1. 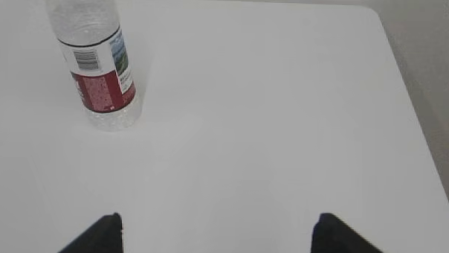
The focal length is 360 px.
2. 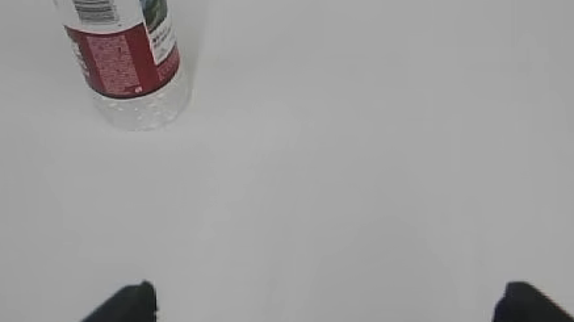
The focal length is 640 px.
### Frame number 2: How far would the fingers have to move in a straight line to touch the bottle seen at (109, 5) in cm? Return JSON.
{"result_cm": 28.9}

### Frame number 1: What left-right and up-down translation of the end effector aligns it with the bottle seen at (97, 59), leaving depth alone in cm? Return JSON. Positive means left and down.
{"left_cm": 11.1, "down_cm": -0.5}

